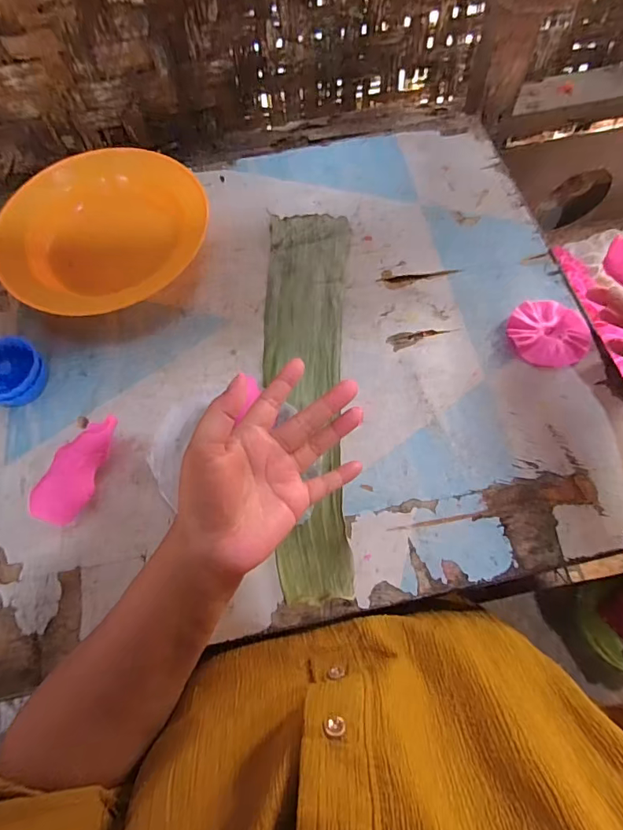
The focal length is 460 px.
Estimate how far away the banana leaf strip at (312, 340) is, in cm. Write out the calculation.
Endpoints: (305, 215), (310, 608)
True span: about 37.0 cm
Span in the image = sqrt((310 - 305)^2 + (608 - 215)^2) = 393 px
Distance = focal length * true span / span in the image = 460 * 37.0 / 393 = 43.3 cm
